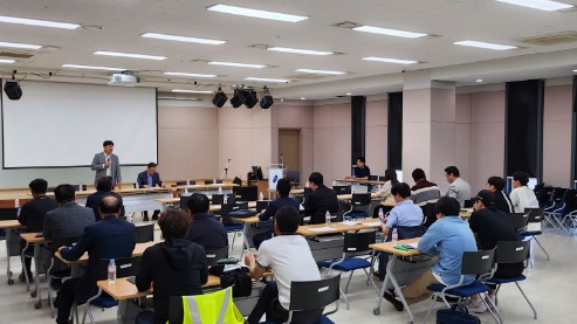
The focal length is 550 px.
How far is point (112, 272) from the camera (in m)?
4.613
